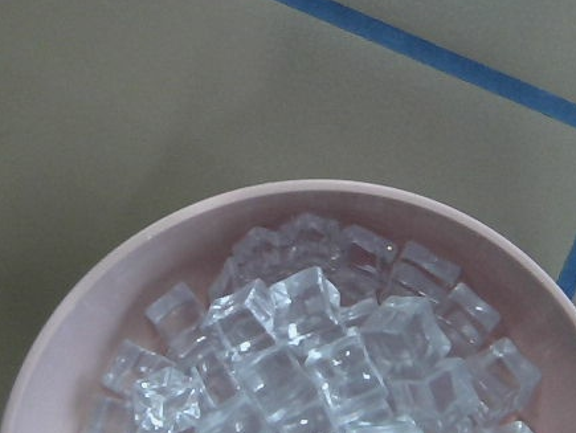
<question>I'd like the distance from the camera to the surface at 494,85. Round it.</question>
<answer>around 0.29 meters</answer>
<question>Judging from the image, how far is the surface at 494,85 from the surface at 348,358? Round it.</question>
<answer>around 0.15 meters</answer>
<question>When you look at this picture and think about how far things are from the camera, which would you say is nearer, the surface at 348,358 or the surface at 486,152?</question>
<answer>the surface at 348,358</answer>
<question>Given 0.5 meters, is the surface at 21,289 nearer the camera than that? Return a boolean.</question>
<answer>true</answer>
<question>Taking depth into account, what's the distance between the surface at 184,106 and the surface at 486,152? Round it.</question>
<answer>around 0.14 meters</answer>
<question>If you stretched a string from the surface at 21,289 straight to the surface at 362,50, how long would it be? Round it.</question>
<answer>around 0.19 meters</answer>
<question>For the surface at 184,106 and the surface at 364,378, which is farther from the camera?</question>
<answer>the surface at 184,106</answer>
